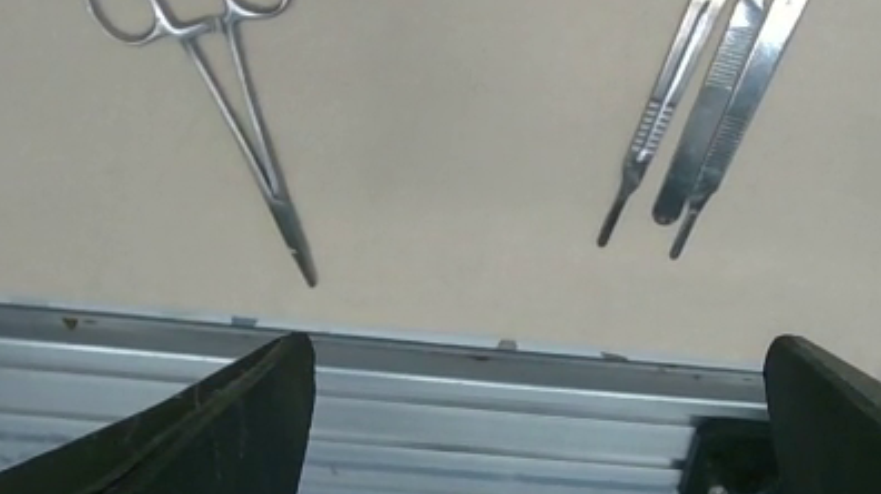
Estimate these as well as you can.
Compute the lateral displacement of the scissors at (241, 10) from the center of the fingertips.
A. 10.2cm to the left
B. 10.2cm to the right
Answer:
A
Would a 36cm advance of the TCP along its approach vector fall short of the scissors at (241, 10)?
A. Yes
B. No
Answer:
B
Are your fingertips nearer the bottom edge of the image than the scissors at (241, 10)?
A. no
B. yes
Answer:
B
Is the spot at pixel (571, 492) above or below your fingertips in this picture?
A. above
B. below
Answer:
B
